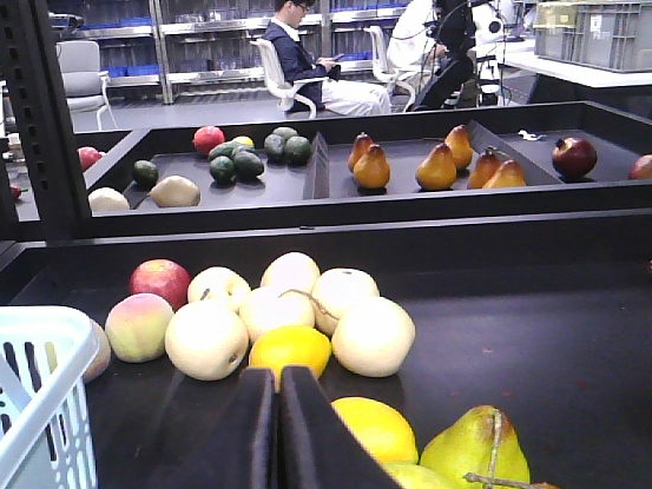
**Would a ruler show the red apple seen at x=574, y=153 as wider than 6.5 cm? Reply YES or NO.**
YES

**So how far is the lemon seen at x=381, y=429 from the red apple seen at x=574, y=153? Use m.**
Close to 0.886 m.

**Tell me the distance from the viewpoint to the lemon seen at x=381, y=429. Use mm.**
Approximately 446 mm.

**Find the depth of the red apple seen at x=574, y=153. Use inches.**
The depth is 43.6 in.

